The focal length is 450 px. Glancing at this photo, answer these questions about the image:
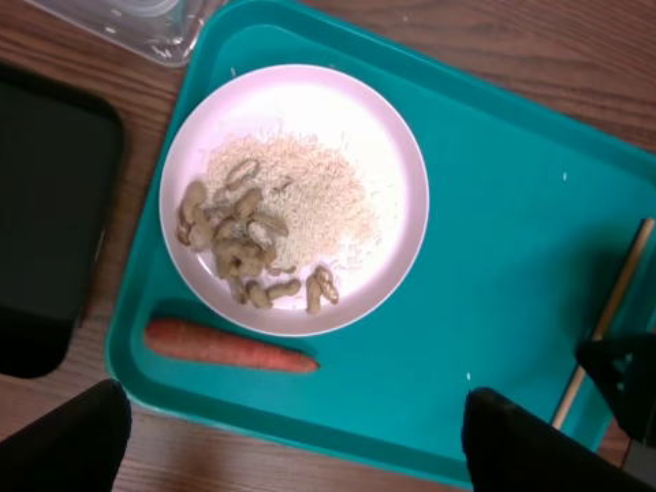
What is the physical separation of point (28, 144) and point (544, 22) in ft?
1.24

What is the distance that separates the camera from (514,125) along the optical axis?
0.35m

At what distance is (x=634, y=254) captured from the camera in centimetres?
38.1

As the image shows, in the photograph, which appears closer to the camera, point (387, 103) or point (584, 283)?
point (387, 103)

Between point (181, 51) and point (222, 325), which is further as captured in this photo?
point (222, 325)

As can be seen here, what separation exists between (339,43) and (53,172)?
21.5 centimetres

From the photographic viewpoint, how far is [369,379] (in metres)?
0.36

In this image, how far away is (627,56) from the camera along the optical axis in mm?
357

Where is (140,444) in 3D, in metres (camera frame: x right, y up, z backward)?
(-0.146, -0.154, -0.332)

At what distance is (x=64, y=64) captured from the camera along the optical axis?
0.28m

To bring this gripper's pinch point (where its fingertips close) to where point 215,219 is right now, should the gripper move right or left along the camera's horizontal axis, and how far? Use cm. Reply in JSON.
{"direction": "left", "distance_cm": 7.0}

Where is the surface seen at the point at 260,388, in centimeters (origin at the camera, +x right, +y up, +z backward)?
(-5.3, -11.1, -34.1)

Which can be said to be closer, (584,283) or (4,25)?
(4,25)

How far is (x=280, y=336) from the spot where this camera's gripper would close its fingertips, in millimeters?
246

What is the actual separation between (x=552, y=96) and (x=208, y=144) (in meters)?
0.26

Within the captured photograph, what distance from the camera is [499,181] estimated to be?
0.35 m

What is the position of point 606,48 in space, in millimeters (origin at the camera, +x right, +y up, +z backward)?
(212, 151, -353)

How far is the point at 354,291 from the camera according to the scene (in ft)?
1.11

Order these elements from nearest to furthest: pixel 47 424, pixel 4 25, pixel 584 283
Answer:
pixel 47 424, pixel 4 25, pixel 584 283

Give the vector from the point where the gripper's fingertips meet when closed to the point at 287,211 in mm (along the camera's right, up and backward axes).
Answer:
(-21, 58, -211)

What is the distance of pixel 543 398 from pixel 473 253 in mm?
147

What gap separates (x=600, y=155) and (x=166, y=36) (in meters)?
0.34

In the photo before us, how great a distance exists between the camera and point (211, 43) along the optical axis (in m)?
0.29

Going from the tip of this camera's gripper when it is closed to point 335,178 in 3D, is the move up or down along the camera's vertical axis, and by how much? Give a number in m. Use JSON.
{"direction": "up", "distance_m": 0.082}

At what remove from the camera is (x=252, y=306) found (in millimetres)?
320

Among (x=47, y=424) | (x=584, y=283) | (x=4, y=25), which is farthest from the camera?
(x=584, y=283)

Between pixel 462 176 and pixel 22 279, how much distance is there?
1.077 feet
